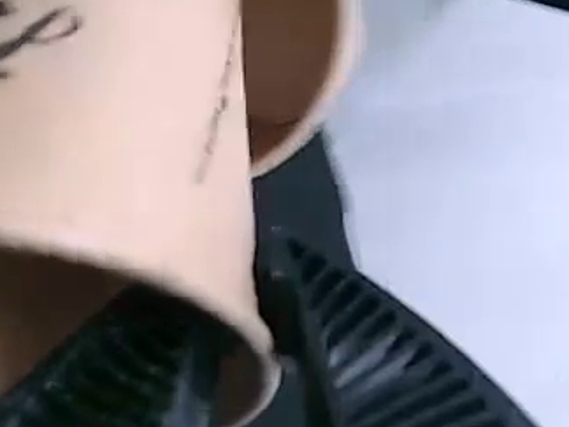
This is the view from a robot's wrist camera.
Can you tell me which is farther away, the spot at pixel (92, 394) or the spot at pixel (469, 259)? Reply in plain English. Between the spot at pixel (92, 394) and the spot at pixel (469, 259), the more distant from the lens is the spot at pixel (469, 259).
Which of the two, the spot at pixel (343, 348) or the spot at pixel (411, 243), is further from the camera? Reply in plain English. Checking the spot at pixel (343, 348) against the spot at pixel (411, 243), the farther from the camera turns out to be the spot at pixel (411, 243).
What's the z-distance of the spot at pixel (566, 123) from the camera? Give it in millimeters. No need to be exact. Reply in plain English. From where the picture was taken, the spot at pixel (566, 123) is about 785 millimeters away.
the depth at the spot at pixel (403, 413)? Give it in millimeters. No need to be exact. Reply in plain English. The depth of the spot at pixel (403, 413) is 97 millimeters.
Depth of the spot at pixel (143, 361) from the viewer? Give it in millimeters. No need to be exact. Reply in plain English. The camera is separated from the spot at pixel (143, 361) by 106 millimeters.
